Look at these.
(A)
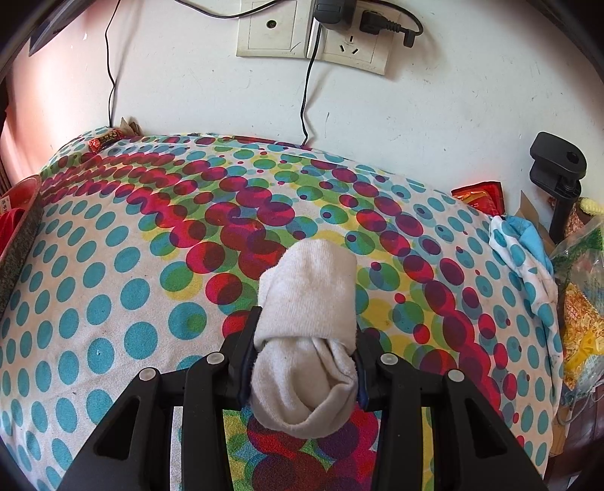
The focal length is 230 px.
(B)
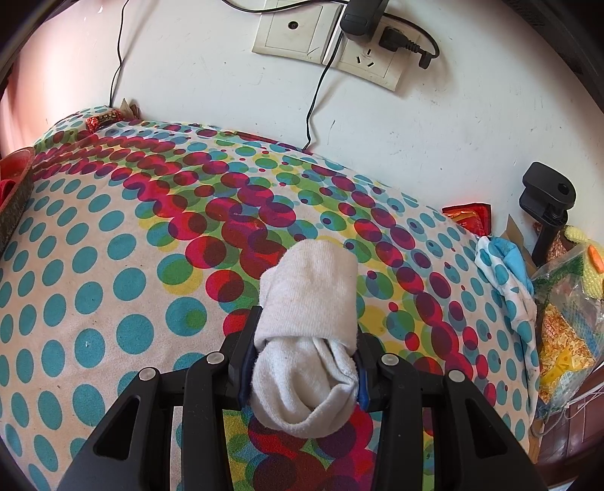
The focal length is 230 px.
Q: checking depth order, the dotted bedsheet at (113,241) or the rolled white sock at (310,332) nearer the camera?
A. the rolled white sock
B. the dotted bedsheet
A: A
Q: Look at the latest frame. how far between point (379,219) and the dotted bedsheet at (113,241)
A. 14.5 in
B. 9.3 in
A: B
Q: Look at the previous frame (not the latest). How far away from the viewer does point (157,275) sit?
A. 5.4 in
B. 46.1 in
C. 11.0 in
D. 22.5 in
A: A
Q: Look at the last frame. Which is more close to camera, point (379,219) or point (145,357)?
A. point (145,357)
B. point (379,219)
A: A
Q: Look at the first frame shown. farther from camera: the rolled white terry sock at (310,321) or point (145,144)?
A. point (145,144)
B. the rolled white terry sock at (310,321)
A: A
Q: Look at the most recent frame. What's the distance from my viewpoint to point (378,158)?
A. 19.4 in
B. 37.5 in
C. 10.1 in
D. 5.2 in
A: C
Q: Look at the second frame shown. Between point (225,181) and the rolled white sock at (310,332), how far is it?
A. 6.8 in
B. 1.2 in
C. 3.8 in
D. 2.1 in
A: A
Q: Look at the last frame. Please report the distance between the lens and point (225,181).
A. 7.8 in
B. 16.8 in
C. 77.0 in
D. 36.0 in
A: A
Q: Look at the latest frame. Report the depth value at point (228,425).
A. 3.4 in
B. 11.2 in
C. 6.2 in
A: A
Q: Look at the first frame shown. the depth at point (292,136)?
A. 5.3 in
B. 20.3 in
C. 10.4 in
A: C
